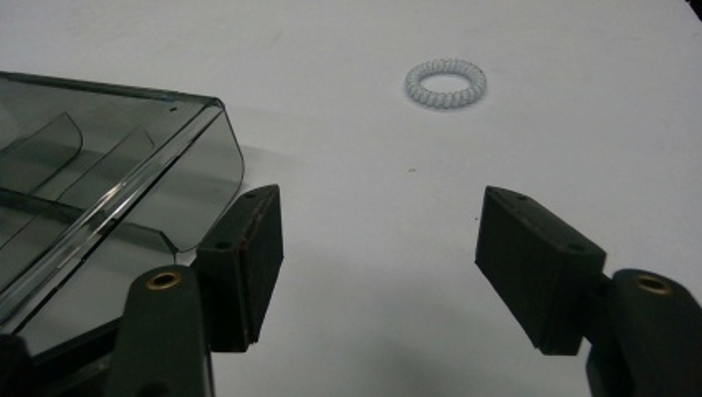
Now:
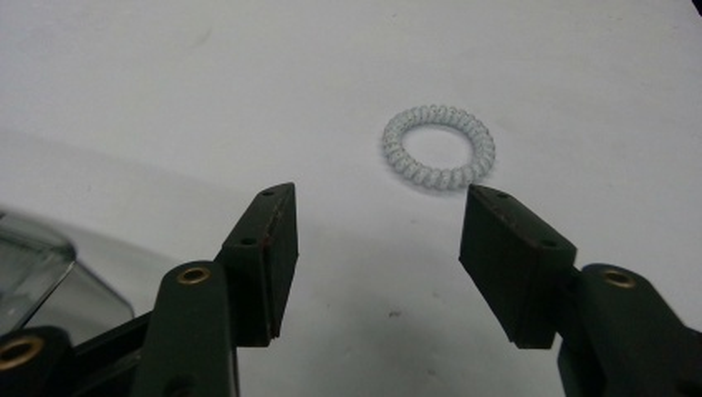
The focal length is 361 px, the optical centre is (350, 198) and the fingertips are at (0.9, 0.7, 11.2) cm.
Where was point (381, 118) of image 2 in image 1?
[404, 71]
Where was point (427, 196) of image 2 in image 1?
[439, 112]
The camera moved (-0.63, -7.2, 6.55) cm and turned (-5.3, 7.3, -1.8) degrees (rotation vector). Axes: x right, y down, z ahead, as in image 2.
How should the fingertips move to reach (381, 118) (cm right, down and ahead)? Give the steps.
In image 1: (404, 71)
Lens distortion: small
With the camera's turn undone = (404, 71) rotated by (5.3, -7.3, 1.8) degrees = (363, 35)
Parallax in y = 35 − 118 = -83 px
Pixels from centre = 35 − 198 = -163 px
Depth = (focal length × move down − pixels from centre × move ahead) / parallax = (361 × (-7.2) − (-163) × 6.55) / (-83) = (-2599.2 − (-1067.65)) / (-83) = -1531.55 / (-83) = 18.5 cm
Right of the camera = (x − centre x) × depth / focal length = (381 − 350) × 18.5 / 361 = 1.6 cm
Down from the camera = (y − centre y) × depth / focal length = (118 − 198) × 18.5 / 361 = -4.1 cm
Offset = (right, down, depth) − fingertips = (1.6, -4.1, 18.5) − (0.9, 0.7, 11.2) = (0.7, -4.8, 7.3) cm
Between the fingers? no
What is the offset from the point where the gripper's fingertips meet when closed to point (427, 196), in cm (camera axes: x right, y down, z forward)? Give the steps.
In image 1: (439, 112)
Lens distortion: small
With the camera's turn undone = (439, 112) rotated by (5.3, -7.3, 1.8) degrees = (396, 80)
Parallax in y = 80 − 196 = -116 px
Pixels from centre = 80 − 198 = -118 px
Depth = (focal length × move down − pixels from centre × move ahead) / parallax = (361 × (-7.2) − (-118) × 6.55) / (-116) = (-2599.2 − (-772.9)) / (-116) = -1826.3 / (-116) = 15.7 cm
Right of the camera = (x − centre x) × depth / focal length = (427 − 350) × 15.7 / 361 = 3.3 cm
Down from the camera = (y − centre y) × depth / focal length = (196 − 198) × 15.7 / 361 = -0.1 cm
Offset = (right, down, depth) − fingertips = (3.3, -0.1, 15.7) − (0.9, 0.7, 11.2) = (2.4, -0.8, 4.5) cm
Between the fingers? no
